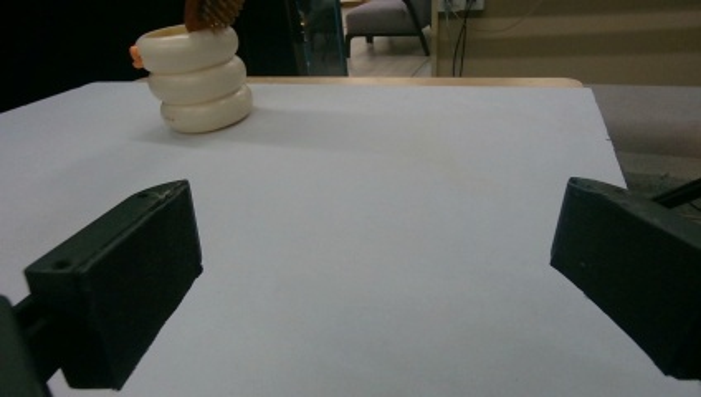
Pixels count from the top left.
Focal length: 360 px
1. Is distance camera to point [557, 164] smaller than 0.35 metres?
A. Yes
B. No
A
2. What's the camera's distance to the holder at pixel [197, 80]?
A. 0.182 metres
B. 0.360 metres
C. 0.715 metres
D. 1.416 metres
B
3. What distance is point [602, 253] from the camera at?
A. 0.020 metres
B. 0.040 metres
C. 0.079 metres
C
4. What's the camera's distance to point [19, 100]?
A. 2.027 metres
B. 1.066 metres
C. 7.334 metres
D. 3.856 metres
B
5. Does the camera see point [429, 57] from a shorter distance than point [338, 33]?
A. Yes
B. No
B
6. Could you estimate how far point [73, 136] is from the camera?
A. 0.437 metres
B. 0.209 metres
A
